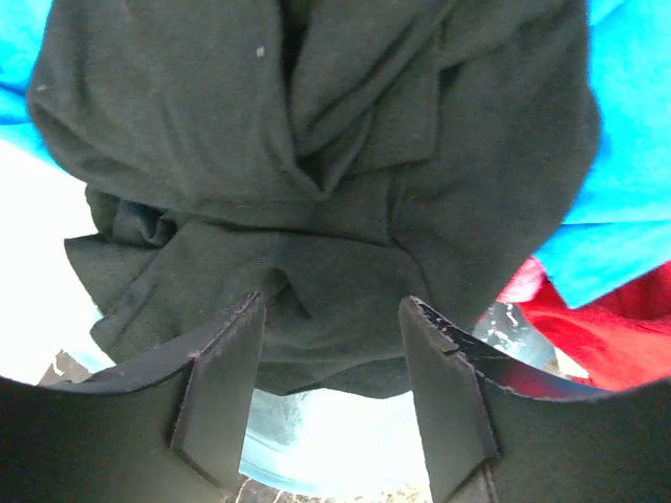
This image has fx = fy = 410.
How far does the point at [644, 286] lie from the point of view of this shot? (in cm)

14.3 centimeters.

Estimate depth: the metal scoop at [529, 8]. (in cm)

Metal scoop not visible.

